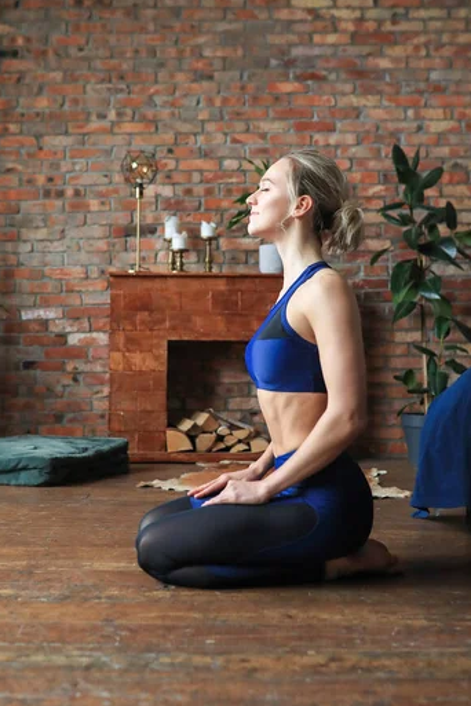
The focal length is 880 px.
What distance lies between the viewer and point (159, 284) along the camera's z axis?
4832 mm

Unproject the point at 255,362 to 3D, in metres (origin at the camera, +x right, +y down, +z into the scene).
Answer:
(0.05, 0.02, 2.15)

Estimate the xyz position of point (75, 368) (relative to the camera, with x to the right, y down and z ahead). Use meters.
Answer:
(-0.95, 0.09, 5.18)

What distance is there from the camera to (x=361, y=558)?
218cm

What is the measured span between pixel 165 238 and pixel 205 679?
3.82 metres

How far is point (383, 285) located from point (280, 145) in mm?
1033

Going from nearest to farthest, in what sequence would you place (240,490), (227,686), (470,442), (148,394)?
(227,686), (240,490), (470,442), (148,394)

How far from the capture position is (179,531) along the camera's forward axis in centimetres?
202

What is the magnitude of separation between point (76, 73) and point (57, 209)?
815 mm

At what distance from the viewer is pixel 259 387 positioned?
216cm

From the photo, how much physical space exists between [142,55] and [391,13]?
4.90ft

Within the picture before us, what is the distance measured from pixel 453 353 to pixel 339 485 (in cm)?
333

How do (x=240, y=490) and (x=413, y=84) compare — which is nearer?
(x=240, y=490)

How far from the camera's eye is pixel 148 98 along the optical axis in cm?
518

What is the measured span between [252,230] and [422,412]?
9.90 feet

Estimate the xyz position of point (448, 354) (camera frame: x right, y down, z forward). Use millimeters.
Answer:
(1258, 8, 5206)

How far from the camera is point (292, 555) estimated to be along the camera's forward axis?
6.67ft

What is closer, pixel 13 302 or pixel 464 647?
pixel 464 647

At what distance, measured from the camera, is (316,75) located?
519 centimetres

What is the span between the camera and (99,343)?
519cm

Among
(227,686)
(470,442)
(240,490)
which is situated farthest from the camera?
(470,442)

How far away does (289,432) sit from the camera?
2.11 metres

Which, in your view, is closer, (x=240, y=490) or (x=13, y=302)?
(x=240, y=490)
